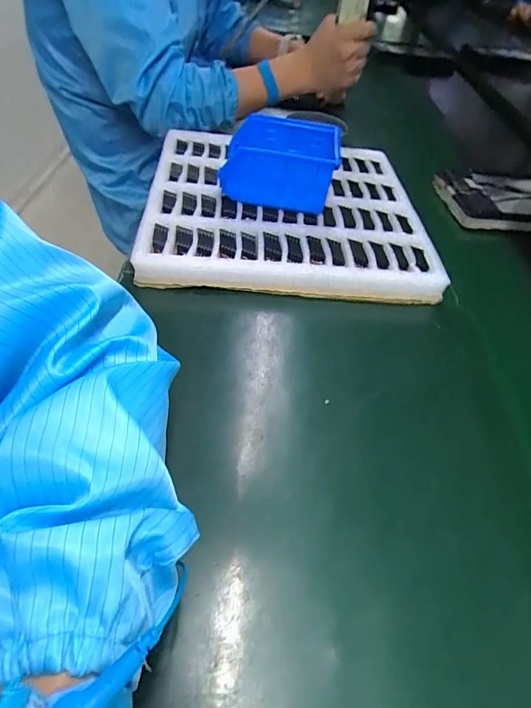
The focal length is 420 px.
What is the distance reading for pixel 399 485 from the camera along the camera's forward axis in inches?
12.80

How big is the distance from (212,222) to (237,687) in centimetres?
42.7

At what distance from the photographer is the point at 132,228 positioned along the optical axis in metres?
0.967

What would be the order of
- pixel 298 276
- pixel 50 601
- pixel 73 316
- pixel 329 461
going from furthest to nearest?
1. pixel 298 276
2. pixel 329 461
3. pixel 73 316
4. pixel 50 601

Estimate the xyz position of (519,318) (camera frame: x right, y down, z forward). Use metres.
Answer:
(0.455, -0.064, 0.756)

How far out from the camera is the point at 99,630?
15.0cm

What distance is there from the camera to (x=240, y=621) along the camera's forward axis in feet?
0.834

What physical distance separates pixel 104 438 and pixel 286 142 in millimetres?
477

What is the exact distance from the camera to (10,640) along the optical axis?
14.6cm

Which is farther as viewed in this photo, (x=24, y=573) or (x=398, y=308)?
(x=398, y=308)

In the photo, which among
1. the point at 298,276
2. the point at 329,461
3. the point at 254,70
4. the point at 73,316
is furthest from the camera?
the point at 254,70

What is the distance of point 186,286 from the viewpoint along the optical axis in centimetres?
44.9

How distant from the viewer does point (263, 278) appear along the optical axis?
1.465 ft

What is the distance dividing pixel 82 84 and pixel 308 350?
66.0 cm

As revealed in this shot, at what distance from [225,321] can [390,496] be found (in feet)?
0.740

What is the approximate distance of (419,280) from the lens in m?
0.459

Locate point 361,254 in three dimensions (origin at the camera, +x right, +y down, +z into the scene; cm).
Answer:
(11.0, -11.5, 48.5)

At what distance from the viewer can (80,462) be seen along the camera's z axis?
170mm

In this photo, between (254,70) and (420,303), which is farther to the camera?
(254,70)

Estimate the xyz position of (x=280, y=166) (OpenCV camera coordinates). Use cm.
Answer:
(1.7, -21.8, 48.9)

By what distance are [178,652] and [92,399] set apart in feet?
0.530

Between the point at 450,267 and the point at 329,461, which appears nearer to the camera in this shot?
the point at 329,461

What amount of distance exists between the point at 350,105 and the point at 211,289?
579mm
